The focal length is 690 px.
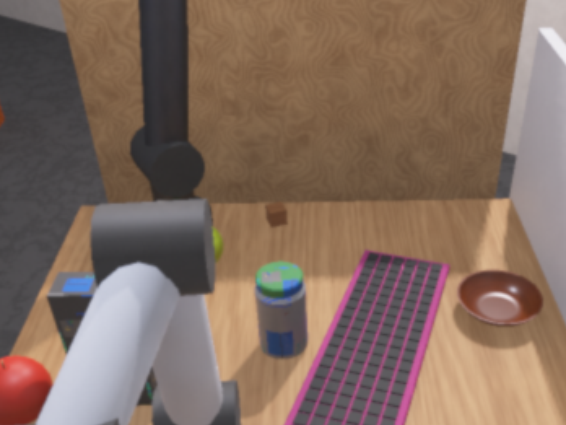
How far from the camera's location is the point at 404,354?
84.2cm

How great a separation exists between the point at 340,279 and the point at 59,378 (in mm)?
603

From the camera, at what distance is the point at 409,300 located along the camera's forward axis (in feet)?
3.052

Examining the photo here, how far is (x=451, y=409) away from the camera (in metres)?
0.784

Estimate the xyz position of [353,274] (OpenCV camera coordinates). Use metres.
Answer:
(0.102, 0.089, 0.991)

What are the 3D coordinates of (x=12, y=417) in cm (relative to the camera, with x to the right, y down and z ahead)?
(-29.1, 22.2, 77.0)

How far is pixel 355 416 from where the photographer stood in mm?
764

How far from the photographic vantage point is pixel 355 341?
34.14 inches

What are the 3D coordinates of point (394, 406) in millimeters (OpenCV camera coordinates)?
(128, 223, 775)

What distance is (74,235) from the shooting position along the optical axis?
1130 mm

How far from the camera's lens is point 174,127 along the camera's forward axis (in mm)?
1012

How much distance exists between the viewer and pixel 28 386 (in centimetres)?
77.5

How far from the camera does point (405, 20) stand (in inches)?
46.26
